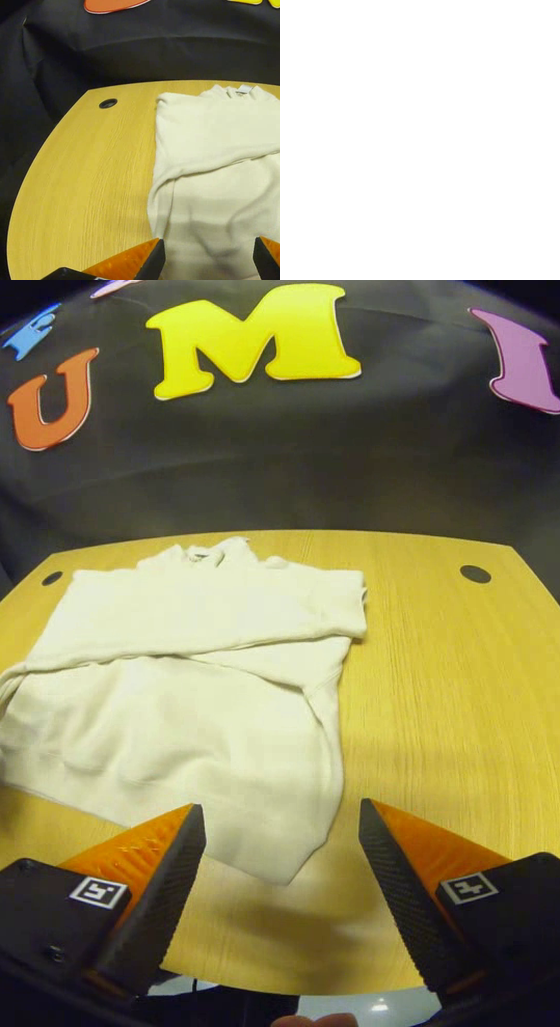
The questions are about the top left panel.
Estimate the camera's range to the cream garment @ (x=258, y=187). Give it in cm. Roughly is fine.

~20 cm

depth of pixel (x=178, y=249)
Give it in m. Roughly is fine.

~0.16 m

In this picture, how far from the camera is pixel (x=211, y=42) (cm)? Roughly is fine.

~45 cm

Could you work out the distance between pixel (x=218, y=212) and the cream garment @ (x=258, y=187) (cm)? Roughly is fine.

~8 cm

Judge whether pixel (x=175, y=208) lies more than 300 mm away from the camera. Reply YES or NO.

NO

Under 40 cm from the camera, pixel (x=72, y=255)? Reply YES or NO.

YES

